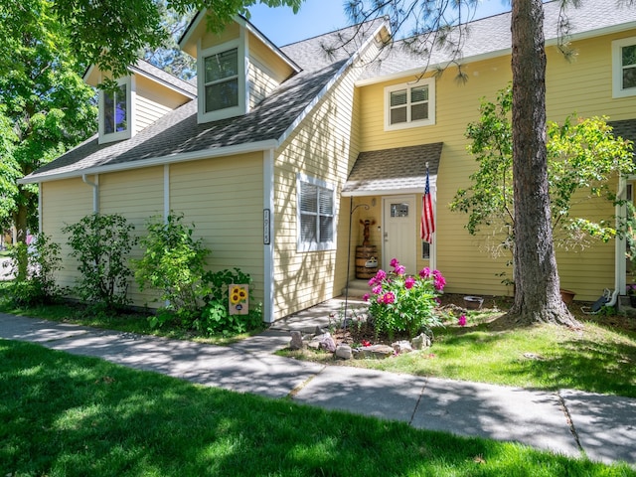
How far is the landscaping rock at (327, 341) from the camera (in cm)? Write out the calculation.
Edges: (328, 333), (328, 351)
Physical size ≈ 25.6 cm
Size in pixels = 351 - 333 = 18 px
Focal length ≈ 360 px
Depth = focal length * physical size / size in pixels = 360 * 25.6 / 18 = 512.0 cm
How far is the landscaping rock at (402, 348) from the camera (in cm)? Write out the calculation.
Edges: (392, 347), (411, 344)
Physical size ≈ 24.8 cm
Size in pixels = sqrt((411 - 392)^2 + (347 - 344)^2) = 19 px
Depth = focal length * physical size / size in pixels = 360 * 24.8 / 19 = 469.9 cm
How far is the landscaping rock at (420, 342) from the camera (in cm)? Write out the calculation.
Edges: (411, 341), (430, 341)
Physical size ≈ 27.1 cm
Size in pixels = 430 - 411 = 19 px
Depth = focal length * physical size / size in pixels = 360 * 27.1 / 19 = 513.5 cm
